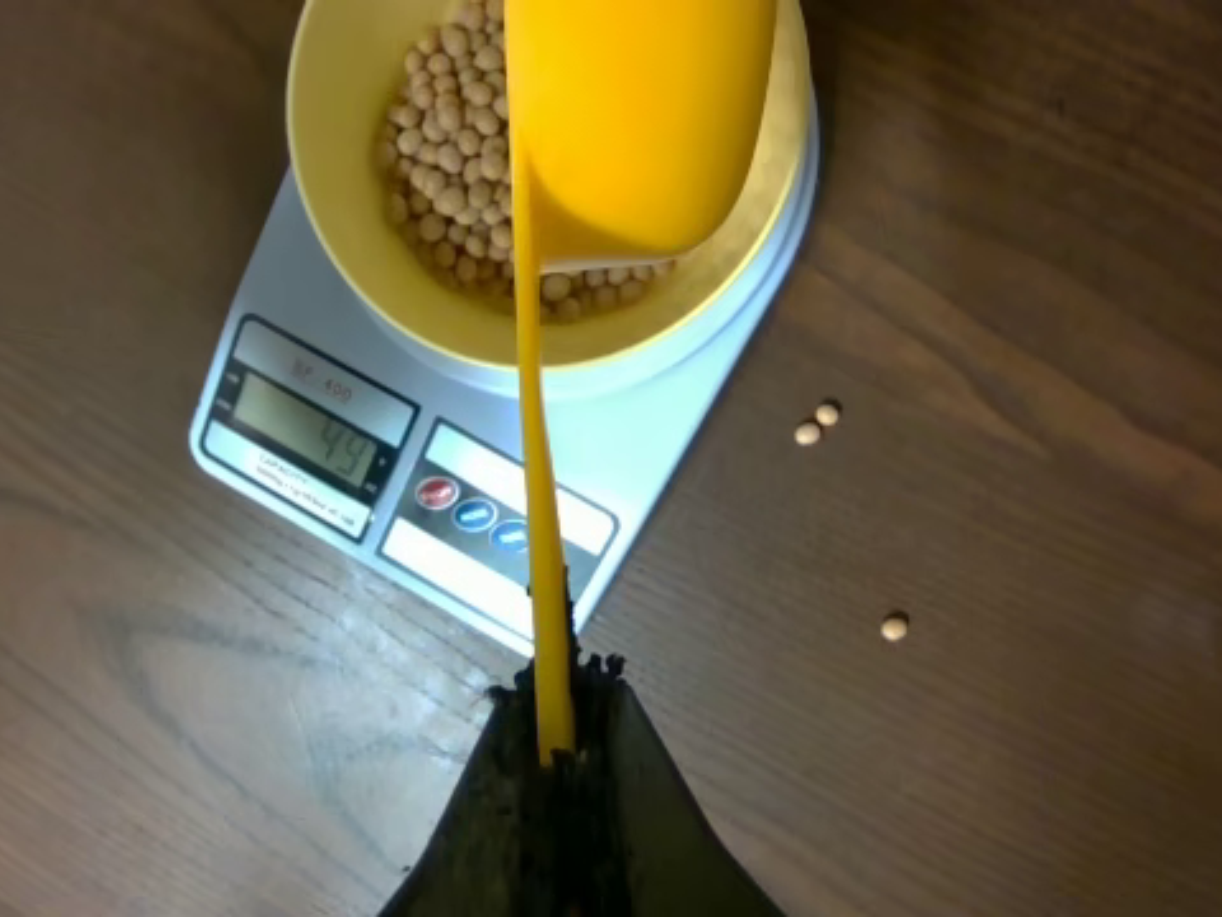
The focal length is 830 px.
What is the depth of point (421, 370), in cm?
26.2
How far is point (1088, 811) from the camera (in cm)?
27.0
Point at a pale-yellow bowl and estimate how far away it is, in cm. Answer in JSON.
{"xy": [342, 54], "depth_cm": 20.3}
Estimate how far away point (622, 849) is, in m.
0.060
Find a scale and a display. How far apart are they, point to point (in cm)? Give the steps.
Scale: at (355, 429), depth ~ 27.3 cm
Display: at (271, 408), depth ~ 28.0 cm
Gap across the image ~ 3.1 cm
Depth gap = 28.0 - 27.3 = 0.7 cm
Distance = sqrt(gap across the image**2 + depth gap**2) = sqrt(3.1**2 + 0.7**2) = 3.2 cm
